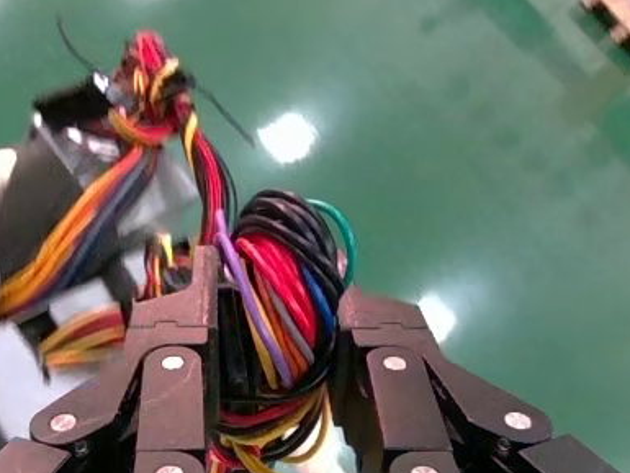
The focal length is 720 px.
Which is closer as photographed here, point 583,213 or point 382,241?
point 382,241

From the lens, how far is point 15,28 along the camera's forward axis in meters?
1.913

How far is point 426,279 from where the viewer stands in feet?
8.375

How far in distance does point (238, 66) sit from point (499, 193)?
1.361m

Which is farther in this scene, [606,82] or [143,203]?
[606,82]

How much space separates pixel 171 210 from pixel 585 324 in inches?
116.61

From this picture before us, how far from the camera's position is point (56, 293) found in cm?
33.9

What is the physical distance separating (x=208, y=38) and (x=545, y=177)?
1.922 meters

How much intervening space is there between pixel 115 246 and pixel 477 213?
2773mm

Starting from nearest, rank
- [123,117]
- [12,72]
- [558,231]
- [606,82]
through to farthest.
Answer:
1. [123,117]
2. [12,72]
3. [558,231]
4. [606,82]

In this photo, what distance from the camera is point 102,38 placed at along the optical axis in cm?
212.2

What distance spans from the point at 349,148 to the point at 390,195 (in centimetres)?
23.1

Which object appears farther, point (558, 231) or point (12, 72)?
point (558, 231)

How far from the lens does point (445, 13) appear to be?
3.986 m

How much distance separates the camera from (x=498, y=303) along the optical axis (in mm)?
2766

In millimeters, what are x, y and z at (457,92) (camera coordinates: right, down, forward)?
(661, -682, 3543)

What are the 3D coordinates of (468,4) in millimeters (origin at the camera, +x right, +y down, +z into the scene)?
(859, -1325, 4277)

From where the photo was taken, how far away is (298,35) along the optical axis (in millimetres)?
2892

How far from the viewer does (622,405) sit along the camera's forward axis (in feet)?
9.682

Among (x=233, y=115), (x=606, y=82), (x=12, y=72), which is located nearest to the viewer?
(x=12, y=72)

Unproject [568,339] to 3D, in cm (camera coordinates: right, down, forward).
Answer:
(99.0, 41.2, 295.5)

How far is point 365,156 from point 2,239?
233.6 cm

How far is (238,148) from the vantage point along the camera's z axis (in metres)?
2.272
